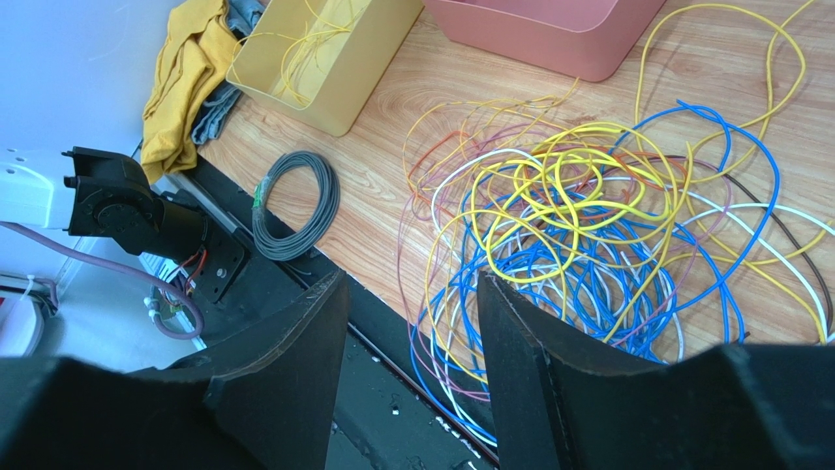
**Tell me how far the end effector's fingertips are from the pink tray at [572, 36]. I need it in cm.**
22.7 centimeters.

